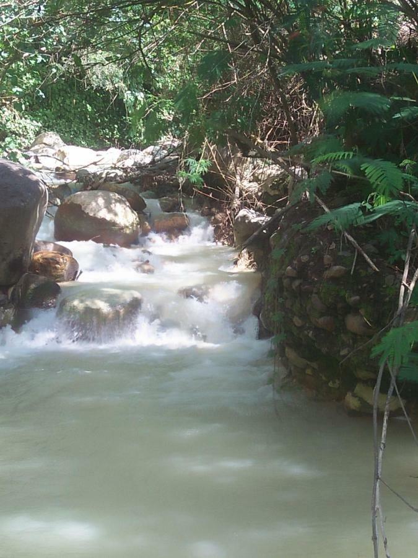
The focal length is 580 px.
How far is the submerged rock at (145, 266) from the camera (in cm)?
865.6
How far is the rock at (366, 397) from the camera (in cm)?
382.4
